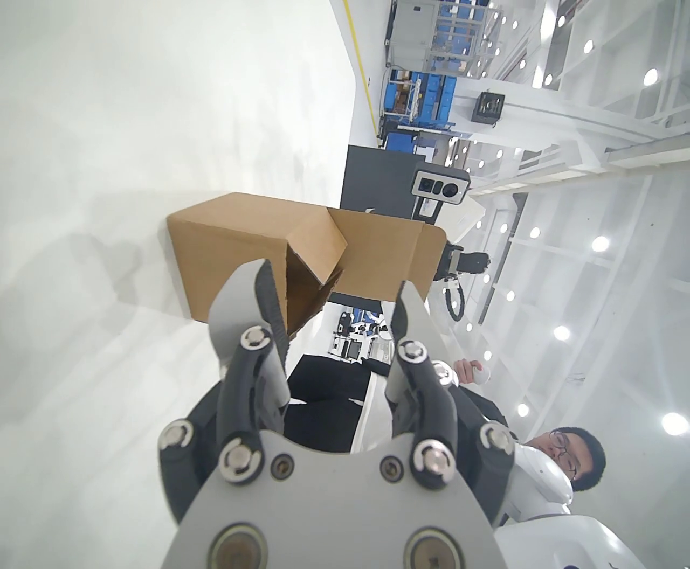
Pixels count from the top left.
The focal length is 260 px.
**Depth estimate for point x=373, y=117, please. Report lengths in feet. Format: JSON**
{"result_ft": 17}

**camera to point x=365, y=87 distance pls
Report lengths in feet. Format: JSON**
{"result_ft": 13}

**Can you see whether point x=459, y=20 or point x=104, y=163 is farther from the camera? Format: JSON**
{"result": "point x=459, y=20"}

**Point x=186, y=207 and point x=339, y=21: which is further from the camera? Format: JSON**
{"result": "point x=339, y=21"}

